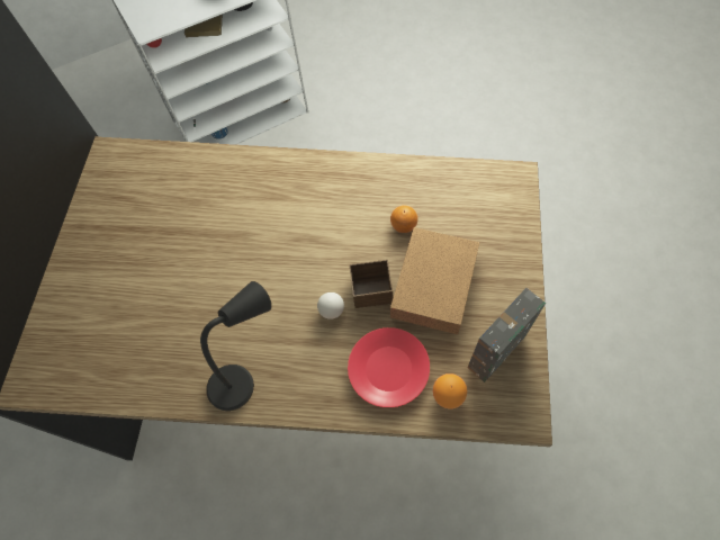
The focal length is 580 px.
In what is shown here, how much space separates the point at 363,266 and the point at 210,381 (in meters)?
0.461

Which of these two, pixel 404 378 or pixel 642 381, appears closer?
pixel 404 378

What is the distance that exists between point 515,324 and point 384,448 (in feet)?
3.511

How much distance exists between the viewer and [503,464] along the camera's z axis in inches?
80.81

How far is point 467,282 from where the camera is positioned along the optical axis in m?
1.419

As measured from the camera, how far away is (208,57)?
242.9cm

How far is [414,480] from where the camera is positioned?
2046 millimetres

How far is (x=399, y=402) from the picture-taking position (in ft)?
4.413

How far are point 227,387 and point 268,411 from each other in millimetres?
110

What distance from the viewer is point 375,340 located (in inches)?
56.02

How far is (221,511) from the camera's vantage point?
2.041 metres

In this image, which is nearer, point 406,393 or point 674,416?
point 406,393

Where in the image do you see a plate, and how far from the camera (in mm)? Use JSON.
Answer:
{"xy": [388, 367], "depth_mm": 1401}

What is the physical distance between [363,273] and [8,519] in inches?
62.73

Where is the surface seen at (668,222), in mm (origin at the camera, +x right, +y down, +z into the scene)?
(1358, -210, 2453)

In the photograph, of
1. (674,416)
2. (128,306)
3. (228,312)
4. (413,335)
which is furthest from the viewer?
(674,416)

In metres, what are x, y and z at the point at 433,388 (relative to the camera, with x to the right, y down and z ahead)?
(0.172, 0.276, 1.329)

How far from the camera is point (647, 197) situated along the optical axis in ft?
8.249

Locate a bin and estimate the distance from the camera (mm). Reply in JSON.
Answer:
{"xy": [371, 282], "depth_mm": 1504}

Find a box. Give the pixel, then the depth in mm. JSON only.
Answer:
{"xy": [434, 280], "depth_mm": 1426}
